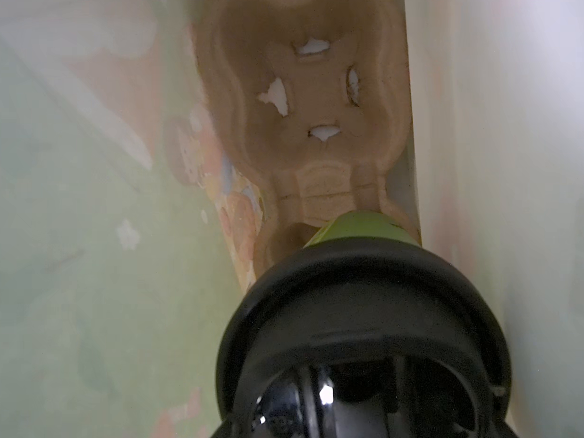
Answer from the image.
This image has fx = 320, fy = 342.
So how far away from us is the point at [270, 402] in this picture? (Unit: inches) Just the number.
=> 2.9
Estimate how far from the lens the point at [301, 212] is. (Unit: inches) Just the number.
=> 8.2
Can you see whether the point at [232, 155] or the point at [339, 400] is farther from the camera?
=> point at [232, 155]
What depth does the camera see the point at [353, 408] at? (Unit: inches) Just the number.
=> 2.8
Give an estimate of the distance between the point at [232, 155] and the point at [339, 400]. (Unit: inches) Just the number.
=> 5.8
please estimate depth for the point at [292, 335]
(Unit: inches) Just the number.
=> 2.8
